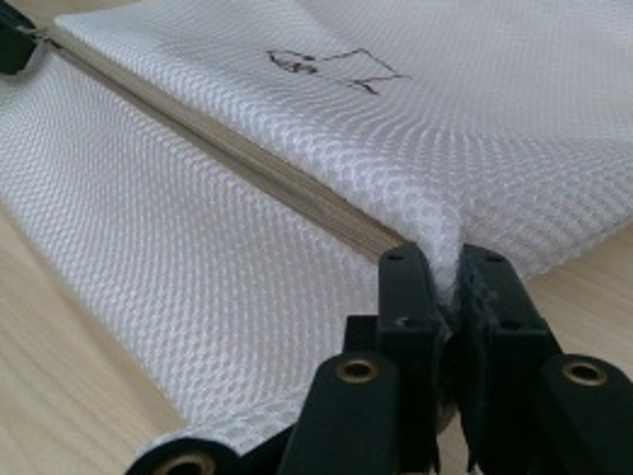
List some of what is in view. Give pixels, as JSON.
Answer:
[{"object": "mesh bag", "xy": [457, 90]}]

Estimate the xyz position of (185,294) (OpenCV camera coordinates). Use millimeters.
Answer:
(-43, 19, 184)

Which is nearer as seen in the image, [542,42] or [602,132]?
[602,132]

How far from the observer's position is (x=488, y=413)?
0.233 feet

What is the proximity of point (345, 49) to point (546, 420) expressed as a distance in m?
0.24

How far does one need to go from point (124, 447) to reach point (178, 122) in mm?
118

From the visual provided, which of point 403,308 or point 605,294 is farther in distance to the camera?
point 605,294

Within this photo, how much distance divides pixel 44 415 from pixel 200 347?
0.181 ft

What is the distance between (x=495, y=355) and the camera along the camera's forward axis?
6.9 centimetres

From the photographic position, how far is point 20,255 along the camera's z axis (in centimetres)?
22.5

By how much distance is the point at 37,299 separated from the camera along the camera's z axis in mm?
210

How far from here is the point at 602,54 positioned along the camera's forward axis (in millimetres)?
258

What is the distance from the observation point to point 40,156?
9.67 inches

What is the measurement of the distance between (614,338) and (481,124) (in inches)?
4.21

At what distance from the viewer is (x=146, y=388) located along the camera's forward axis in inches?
7.11

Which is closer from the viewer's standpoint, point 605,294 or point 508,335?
point 508,335

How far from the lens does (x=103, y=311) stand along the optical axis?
7.80 inches

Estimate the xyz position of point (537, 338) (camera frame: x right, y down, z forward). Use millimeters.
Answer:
(30, 14, 68)
